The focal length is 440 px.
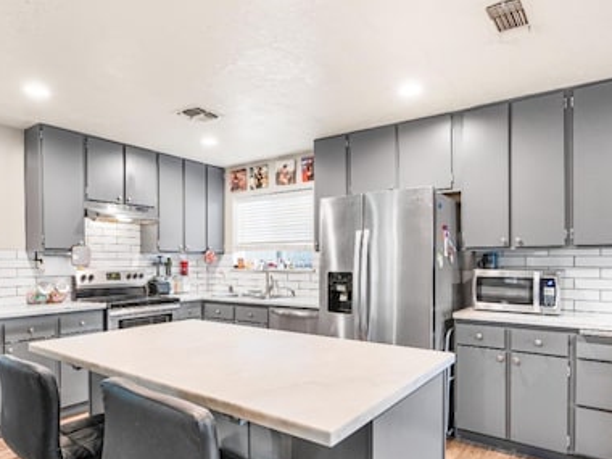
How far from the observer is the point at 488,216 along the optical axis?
11.2ft

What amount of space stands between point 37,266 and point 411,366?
12.2 ft

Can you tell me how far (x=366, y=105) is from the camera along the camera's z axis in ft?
11.4

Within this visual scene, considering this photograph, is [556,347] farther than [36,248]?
No

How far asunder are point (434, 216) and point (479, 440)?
64.0 inches

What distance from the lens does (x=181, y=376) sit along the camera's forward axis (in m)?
1.36

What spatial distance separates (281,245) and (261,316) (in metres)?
0.94

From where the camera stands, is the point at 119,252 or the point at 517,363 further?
the point at 119,252

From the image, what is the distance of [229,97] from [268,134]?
0.95 m

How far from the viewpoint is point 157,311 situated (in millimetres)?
4283

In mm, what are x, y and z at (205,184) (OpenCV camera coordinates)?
(-1207, -525, 5260)

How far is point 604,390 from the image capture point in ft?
8.81

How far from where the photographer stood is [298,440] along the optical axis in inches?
52.4

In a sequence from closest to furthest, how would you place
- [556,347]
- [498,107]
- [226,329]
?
1. [226,329]
2. [556,347]
3. [498,107]

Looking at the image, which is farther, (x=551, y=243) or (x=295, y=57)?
(x=551, y=243)

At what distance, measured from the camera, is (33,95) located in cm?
314

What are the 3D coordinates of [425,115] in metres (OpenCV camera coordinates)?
(0.97, -0.92, 3.71)

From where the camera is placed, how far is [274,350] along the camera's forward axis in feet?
5.83

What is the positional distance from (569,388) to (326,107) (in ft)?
8.36

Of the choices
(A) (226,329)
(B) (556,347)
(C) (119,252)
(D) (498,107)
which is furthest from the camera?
(C) (119,252)

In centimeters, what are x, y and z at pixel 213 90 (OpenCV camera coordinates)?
(-65, -96, 313)

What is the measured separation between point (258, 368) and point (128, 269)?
3640 mm

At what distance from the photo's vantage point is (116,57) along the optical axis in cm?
261
